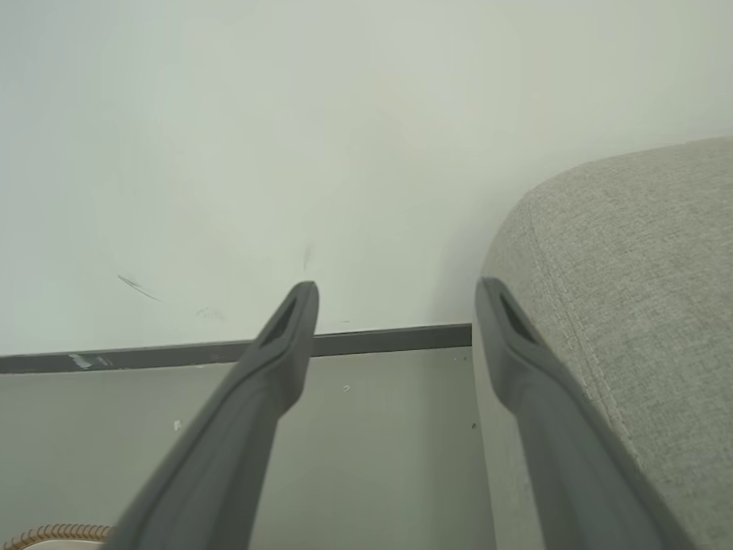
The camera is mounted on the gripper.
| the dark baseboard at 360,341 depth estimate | 60.7 cm. |
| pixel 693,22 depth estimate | 30.1 cm. |
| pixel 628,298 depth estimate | 17.8 cm. |
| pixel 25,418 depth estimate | 66.2 cm. |
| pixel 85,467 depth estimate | 56.8 cm. |
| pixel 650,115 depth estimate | 35.4 cm. |
